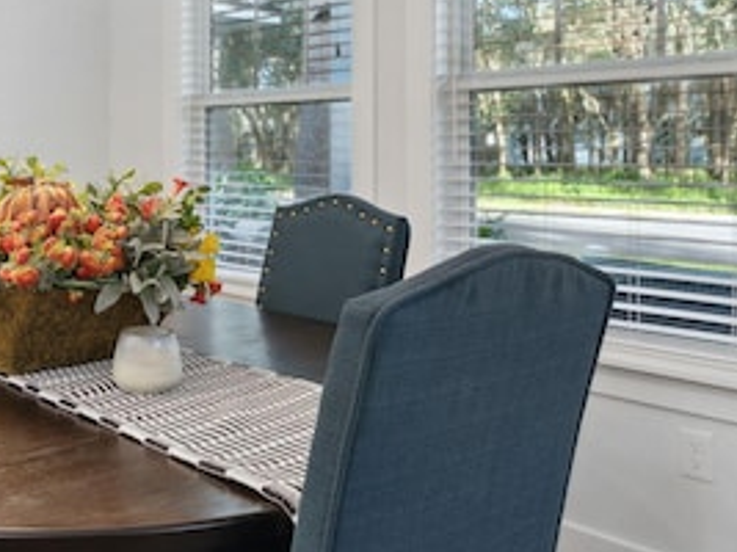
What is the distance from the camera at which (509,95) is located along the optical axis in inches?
107

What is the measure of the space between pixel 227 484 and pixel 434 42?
1954mm

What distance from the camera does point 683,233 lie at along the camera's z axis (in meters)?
2.47

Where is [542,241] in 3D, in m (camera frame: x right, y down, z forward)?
(0.47, -0.11, 2.72)

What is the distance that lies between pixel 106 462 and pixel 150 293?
1.18 feet

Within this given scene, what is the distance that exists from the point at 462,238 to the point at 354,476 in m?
2.05

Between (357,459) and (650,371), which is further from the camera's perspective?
(650,371)

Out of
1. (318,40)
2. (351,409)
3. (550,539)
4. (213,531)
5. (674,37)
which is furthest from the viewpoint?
(318,40)

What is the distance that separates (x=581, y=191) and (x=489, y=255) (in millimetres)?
1767

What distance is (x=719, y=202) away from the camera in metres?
2.41

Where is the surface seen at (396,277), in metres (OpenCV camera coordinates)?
(0.05, 0.00, 2.14)

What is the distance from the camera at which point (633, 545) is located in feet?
8.56

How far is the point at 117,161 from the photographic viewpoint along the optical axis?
12.8ft

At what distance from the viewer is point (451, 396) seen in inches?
36.5

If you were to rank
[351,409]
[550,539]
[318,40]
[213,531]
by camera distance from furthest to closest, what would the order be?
[318,40]
[550,539]
[213,531]
[351,409]

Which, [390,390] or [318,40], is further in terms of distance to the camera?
[318,40]

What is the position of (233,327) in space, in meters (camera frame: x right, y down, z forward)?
(-0.31, 0.11, 2.01)

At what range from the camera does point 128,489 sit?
1066mm

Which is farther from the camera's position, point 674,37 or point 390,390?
point 674,37

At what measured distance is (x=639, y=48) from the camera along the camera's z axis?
97.0 inches

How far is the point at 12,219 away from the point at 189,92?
2.31 metres

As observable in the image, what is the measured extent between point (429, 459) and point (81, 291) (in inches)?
29.8

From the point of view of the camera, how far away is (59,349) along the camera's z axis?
153 cm
